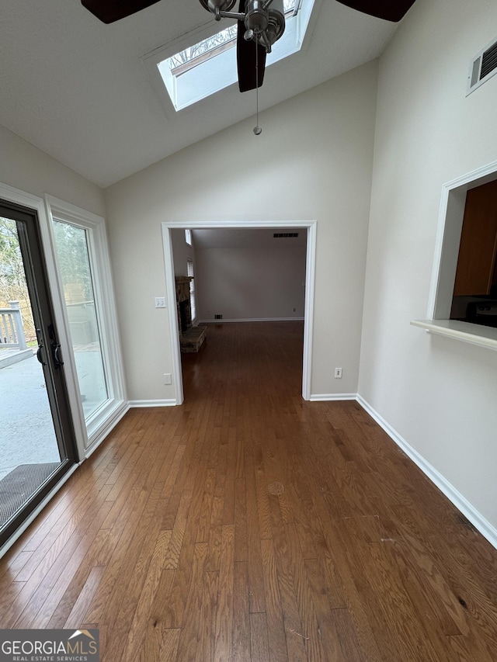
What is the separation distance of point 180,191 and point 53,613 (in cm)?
313

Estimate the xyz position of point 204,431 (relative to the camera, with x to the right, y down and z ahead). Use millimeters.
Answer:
(-449, 1033, 2615)

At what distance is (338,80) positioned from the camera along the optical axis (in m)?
2.53

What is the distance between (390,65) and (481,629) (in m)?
3.92

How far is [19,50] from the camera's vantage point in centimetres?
119

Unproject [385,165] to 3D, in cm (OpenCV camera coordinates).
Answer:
(132, -159, 246)

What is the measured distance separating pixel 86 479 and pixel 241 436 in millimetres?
1320

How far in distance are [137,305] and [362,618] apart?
116 inches

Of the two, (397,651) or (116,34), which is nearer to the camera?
(397,651)

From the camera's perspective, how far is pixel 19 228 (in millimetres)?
1704

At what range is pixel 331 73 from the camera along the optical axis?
2.44m

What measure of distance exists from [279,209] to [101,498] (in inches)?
118

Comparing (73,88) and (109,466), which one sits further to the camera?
(109,466)

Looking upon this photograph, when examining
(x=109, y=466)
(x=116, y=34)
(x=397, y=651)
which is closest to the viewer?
(x=397, y=651)

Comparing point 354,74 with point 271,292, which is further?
point 271,292

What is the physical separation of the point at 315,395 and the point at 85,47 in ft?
11.2

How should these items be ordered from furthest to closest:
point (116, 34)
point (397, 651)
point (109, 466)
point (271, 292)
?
point (271, 292)
point (109, 466)
point (116, 34)
point (397, 651)

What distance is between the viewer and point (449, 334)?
5.08ft

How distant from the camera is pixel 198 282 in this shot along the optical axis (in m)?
8.20

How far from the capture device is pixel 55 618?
1.16 metres

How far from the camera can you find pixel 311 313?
9.74 ft

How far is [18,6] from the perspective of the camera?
1.05 m

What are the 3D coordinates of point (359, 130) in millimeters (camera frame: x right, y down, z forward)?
(1133, -2051, 2617)
